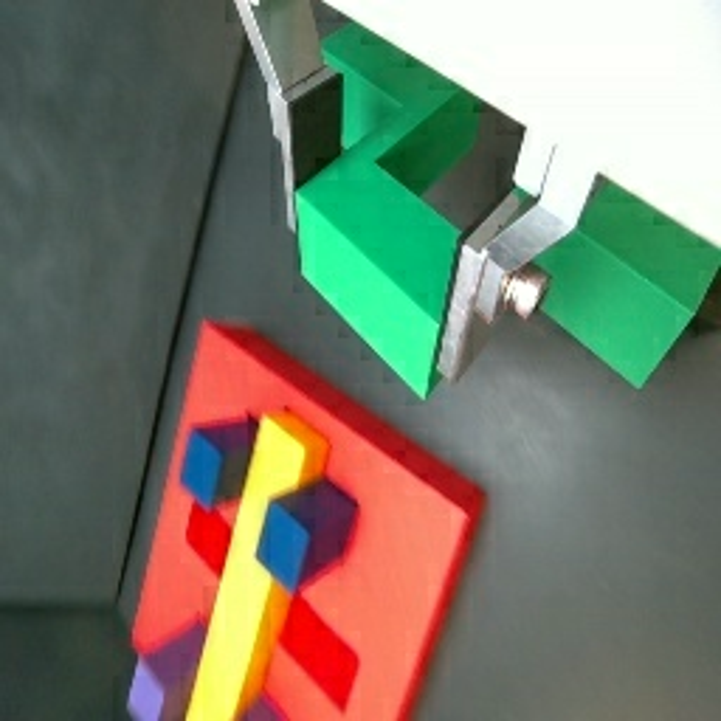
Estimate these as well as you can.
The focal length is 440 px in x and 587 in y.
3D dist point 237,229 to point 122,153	11.1 centimeters
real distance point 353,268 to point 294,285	23.1 centimeters
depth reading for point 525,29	6.5 centimeters
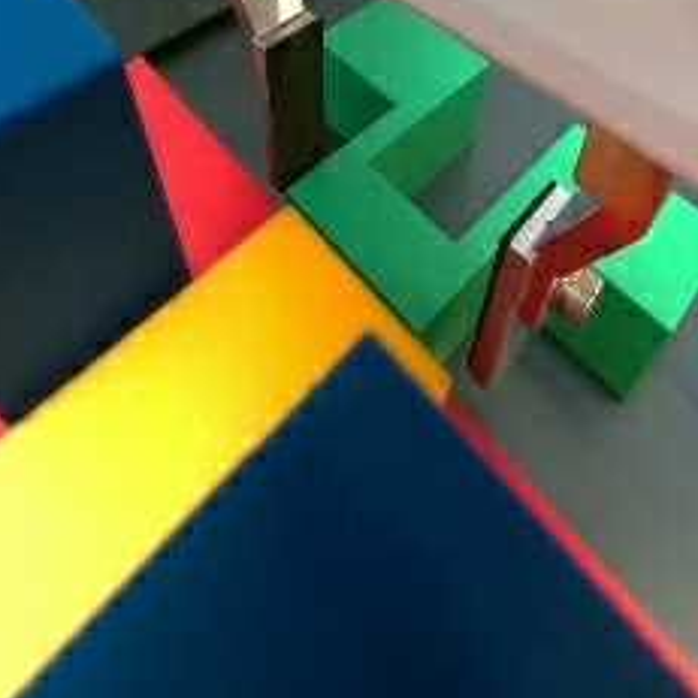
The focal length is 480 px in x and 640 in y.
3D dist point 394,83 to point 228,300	14.2 centimeters
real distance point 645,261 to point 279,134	12.0 centimeters
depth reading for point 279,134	15.2 centimeters
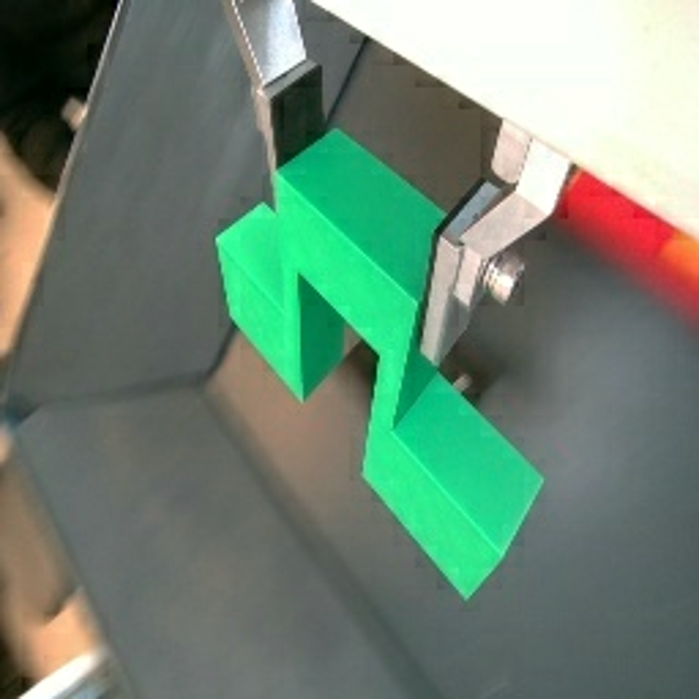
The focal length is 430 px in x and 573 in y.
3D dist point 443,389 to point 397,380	3.8 centimeters
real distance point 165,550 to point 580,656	40.6 centimeters
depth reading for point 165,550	45.4 centimeters
